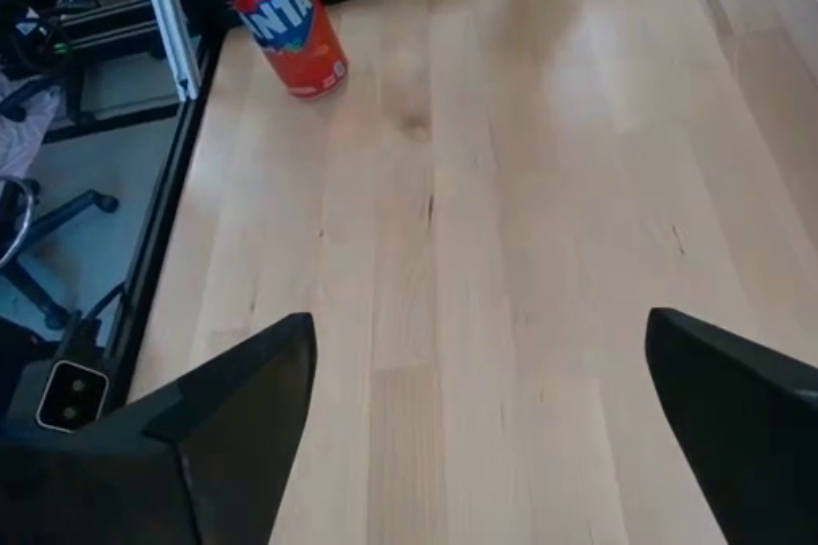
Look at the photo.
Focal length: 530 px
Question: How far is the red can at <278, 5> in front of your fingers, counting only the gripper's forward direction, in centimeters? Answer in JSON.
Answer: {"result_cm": 35.2}

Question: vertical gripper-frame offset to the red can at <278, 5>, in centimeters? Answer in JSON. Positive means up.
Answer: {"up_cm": 9.3}

